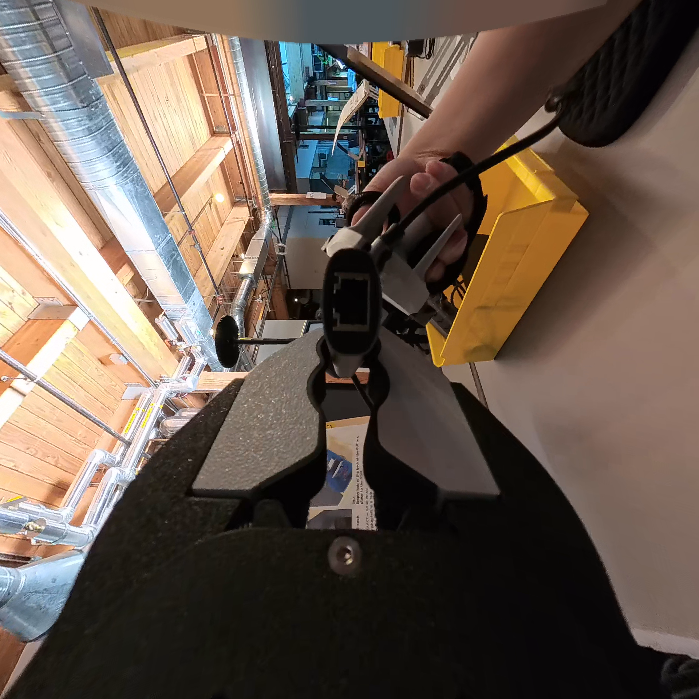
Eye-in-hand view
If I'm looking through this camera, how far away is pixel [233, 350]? 230.9 centimetres.
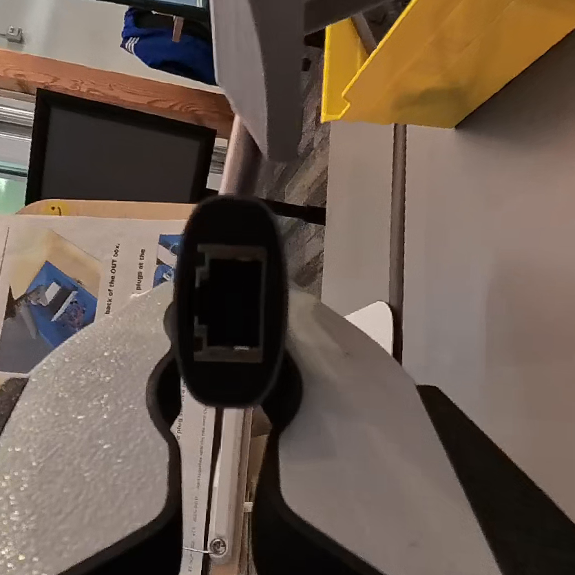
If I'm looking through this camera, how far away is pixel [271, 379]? 8.1 centimetres.
